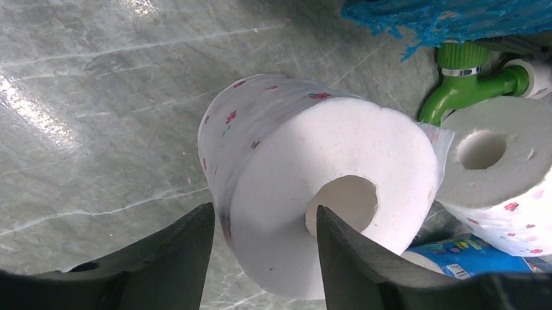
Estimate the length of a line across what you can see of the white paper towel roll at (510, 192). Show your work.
True span: about 14.9 cm
Endpoints: (510, 97), (510, 254)
Span in the image = 254 - 97 = 157 px
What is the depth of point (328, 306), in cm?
11.6
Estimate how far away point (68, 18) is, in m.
0.17
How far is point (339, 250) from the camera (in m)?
0.10
